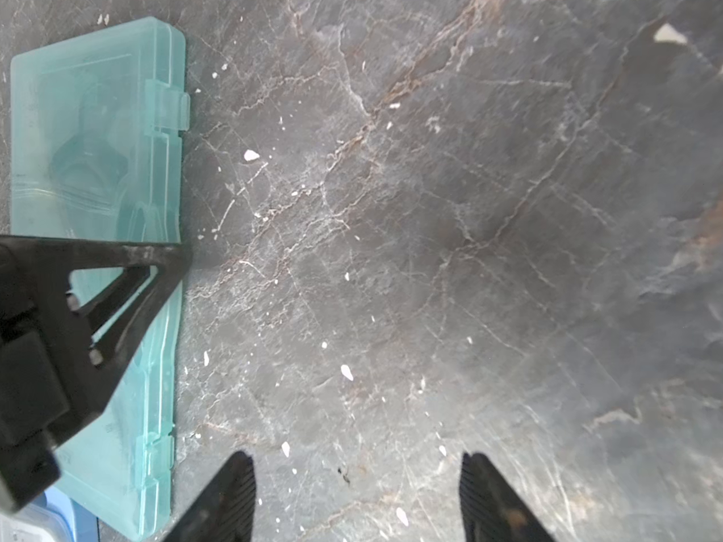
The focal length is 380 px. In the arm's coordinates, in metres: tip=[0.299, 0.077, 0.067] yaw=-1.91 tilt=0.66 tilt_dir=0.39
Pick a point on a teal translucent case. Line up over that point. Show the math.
Teal translucent case: at (100, 103)
Spot straight below the gripper: (435, 394)
Error right in the picture ≈ -0.190 m
Error up in the picture ≈ 0.130 m
Picture right, in the arm's axes = (cos(yaw), sin(yaw)) = (cos(-1.91), sin(-1.91)) = (-0.333, -0.943)
Picture up, in the arm's axes = (-sin(yaw), cos(yaw)) = (0.943, -0.333)
Move = error right × picture right + error up × picture up = -0.190 × (-0.333, -0.943) + 0.130 × (0.943, -0.333) = (0.186, 0.136) m
New position = tip + move = (0.299, 0.077) + (0.186, 0.136) = (0.485, 0.213) m
Length of the move = √(0.186² + 0.136²) = 0.230 m
Lined up before the move (within 0.02 m)? 0.230 ≥ 0.02, so no
